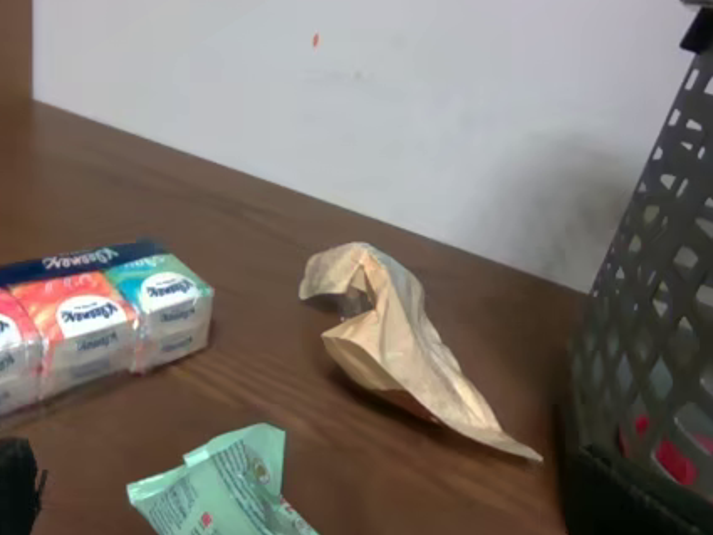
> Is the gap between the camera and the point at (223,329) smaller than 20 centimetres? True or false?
False
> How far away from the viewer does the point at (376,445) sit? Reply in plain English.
Depth: 33.9 centimetres.
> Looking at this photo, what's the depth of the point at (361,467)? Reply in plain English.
The camera is 32.1 centimetres from the point at (361,467).
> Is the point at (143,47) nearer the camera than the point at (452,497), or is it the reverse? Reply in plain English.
The point at (452,497) is nearer.
